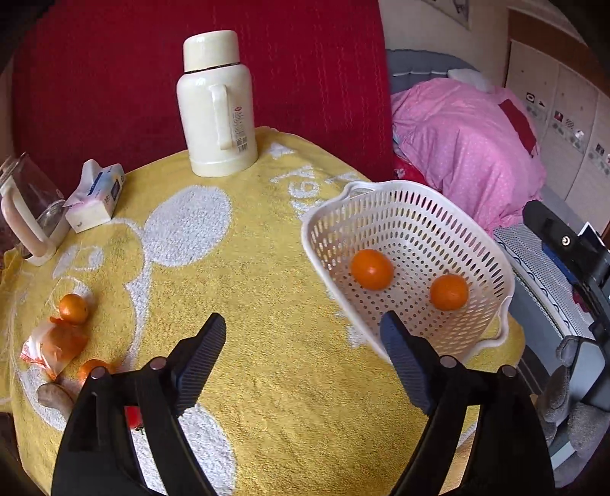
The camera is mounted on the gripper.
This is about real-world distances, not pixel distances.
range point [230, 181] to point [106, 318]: 26.2 cm
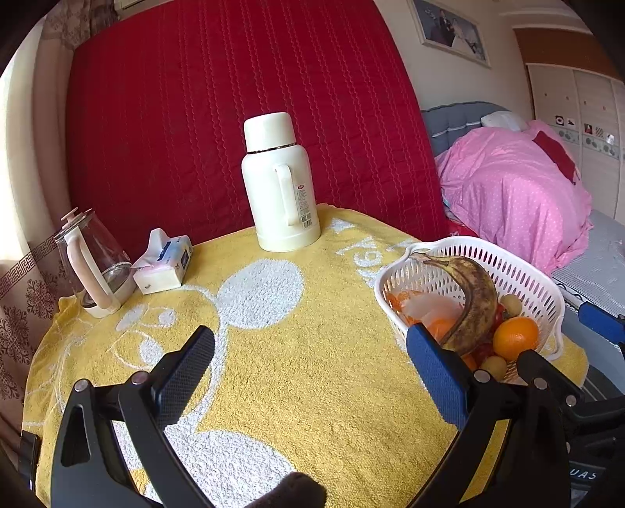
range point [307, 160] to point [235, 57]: 80.7 cm
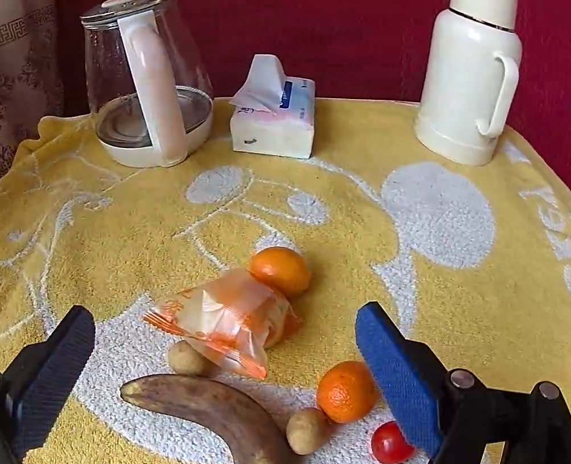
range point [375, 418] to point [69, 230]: 30.3 cm
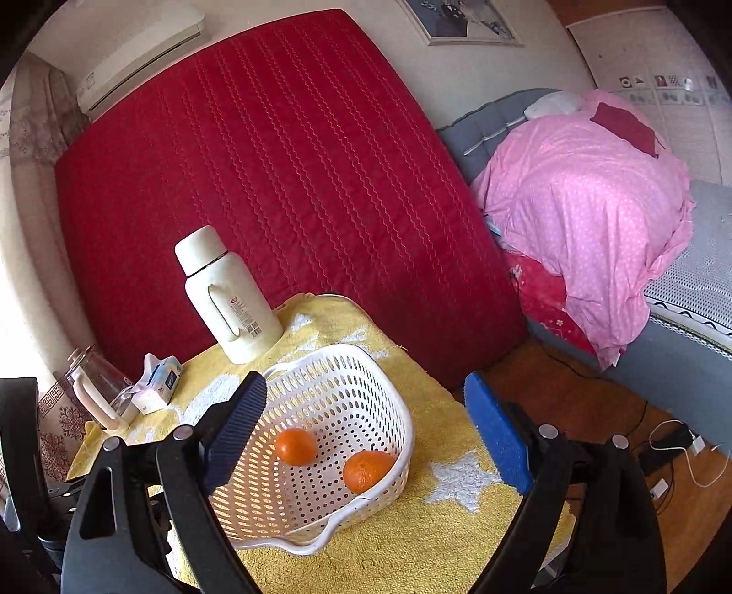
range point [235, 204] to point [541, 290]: 119.7 cm
